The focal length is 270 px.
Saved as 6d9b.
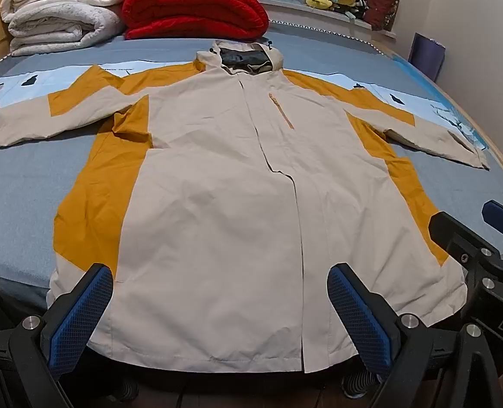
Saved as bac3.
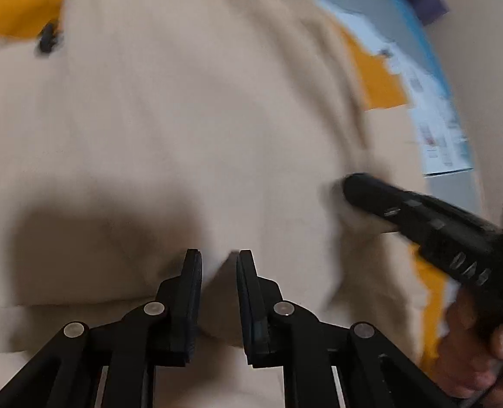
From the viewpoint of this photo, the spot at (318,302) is 0.182 m away.
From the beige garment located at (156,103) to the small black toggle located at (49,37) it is 0.079 m.
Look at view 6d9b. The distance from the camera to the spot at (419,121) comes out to 0.680 m.
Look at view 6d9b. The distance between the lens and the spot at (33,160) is 0.358 m.
